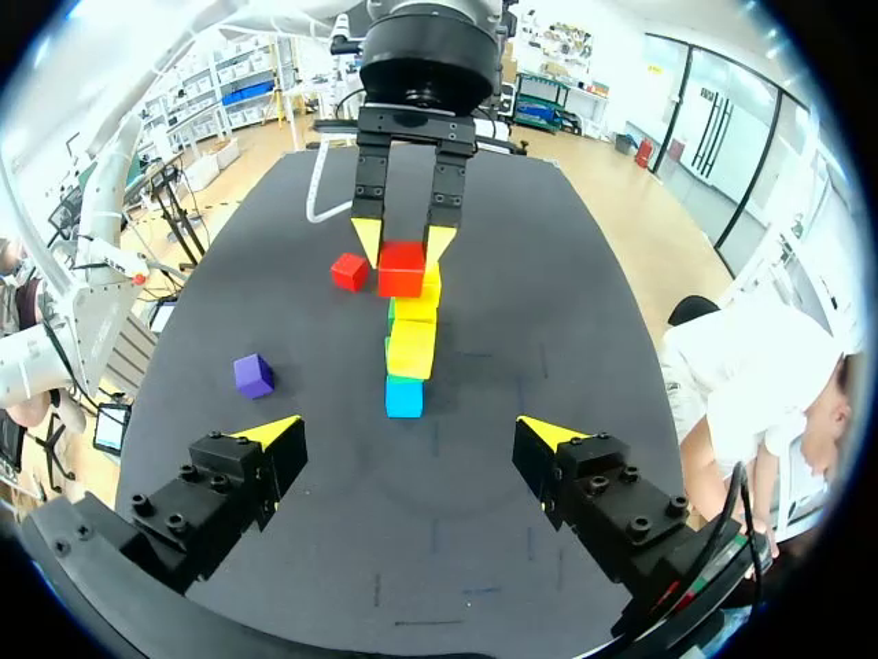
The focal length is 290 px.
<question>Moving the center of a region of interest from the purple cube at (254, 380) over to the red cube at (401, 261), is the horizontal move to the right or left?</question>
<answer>right</answer>
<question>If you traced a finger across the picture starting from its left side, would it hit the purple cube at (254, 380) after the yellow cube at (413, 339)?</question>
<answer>no</answer>
